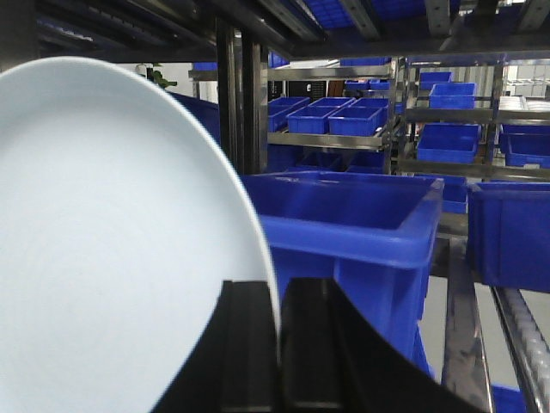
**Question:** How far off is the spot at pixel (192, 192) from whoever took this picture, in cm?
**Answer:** Around 15.2 cm.

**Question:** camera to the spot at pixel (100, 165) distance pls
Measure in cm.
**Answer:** About 16.4 cm from the camera.

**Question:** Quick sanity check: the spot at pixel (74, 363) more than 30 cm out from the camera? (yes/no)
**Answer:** No

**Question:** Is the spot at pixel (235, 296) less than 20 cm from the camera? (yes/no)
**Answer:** Yes

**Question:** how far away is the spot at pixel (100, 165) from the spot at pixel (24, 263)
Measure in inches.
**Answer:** Around 2.3 in.

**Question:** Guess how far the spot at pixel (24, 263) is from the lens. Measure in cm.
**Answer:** Approximately 18.1 cm.

